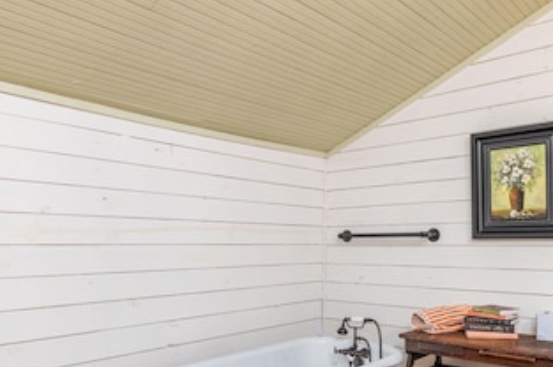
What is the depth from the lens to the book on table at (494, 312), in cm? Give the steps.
Opposite edges: (470, 309), (518, 313)
Real size across the view: about 25.9 cm
Apparent size = sqrt((518 - 470)^2 + (313 - 309)^2) = 48 px
Focal length: about 510 px
Distance = focal length * real size / apparent size = 510 * 25.9 / 48 = 275.2 cm
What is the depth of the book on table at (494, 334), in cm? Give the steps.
Opposite edges: (464, 334), (518, 336)
Real size across the view: about 27.5 cm
Apparent size = sqrt((518 - 464)^2 + (336 - 334)^2) = 54 px
Distance = focal length * real size / apparent size = 510 * 27.5 / 54 = 259.7 cm
